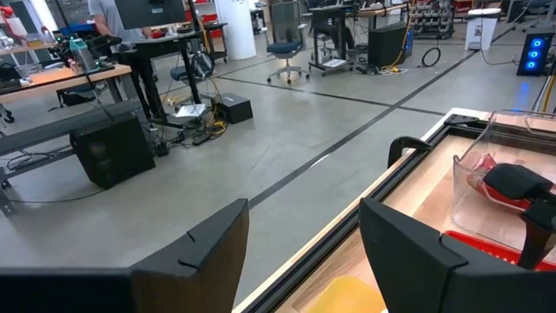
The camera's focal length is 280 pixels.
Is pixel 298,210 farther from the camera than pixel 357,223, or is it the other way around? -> Pixel 298,210
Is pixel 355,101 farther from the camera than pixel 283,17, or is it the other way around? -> Pixel 283,17
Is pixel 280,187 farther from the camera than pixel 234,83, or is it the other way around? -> Pixel 234,83
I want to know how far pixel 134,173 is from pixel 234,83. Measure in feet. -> 8.5 feet
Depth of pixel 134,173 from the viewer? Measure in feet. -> 7.7 feet
